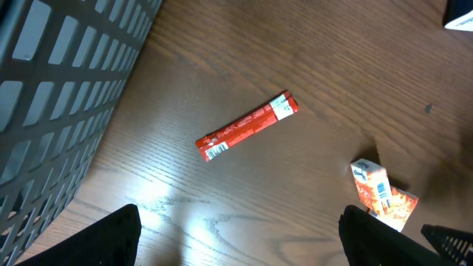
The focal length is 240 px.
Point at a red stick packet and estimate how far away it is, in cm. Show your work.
Location: (281, 106)
Edges: (200, 152), (293, 100)
Span in the image = √((293 - 200)² + (152 - 100)²) = 107 px
Physical span ≈ 15.6 cm
Distance = focal length × physical span / span in the image = 240 × 15.6 / 107 = 35.0 cm
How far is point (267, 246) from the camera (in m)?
0.40
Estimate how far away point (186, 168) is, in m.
0.36
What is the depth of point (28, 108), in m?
0.12
